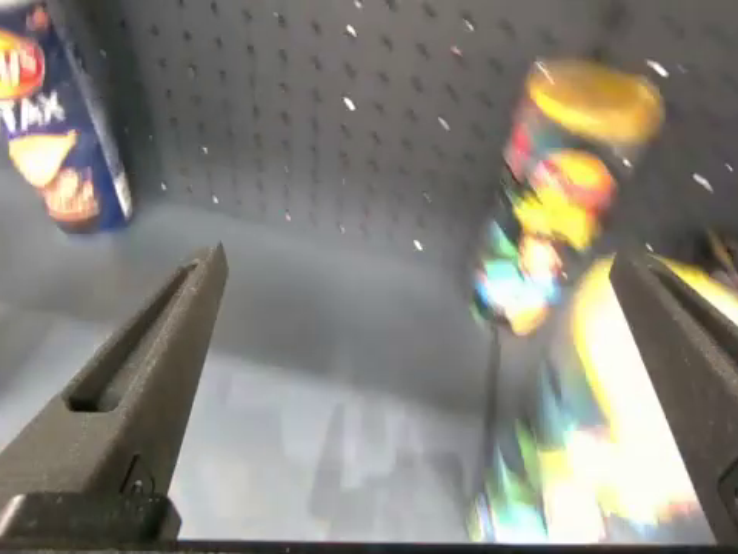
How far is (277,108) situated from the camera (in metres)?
0.40

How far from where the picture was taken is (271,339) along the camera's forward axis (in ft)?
1.37

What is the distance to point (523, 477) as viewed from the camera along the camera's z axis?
0.854ft

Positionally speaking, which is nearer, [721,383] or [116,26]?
[721,383]

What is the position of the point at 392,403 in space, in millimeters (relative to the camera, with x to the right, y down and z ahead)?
(19, 98, 386)

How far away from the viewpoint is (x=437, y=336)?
435 millimetres

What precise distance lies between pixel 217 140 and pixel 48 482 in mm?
407

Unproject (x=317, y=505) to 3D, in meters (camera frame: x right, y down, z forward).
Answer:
(-0.034, 0.151, 0.331)

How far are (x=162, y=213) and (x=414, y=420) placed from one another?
1.023ft

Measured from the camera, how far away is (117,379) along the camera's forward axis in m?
0.09

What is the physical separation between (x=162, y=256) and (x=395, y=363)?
235 mm

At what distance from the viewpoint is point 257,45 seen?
1.214 feet

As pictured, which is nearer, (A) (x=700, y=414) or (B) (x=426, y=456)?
(A) (x=700, y=414)

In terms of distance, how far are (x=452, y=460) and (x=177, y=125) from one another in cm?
35.1

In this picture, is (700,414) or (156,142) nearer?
(700,414)

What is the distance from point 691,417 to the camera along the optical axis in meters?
0.09

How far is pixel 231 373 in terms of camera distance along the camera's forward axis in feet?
1.29

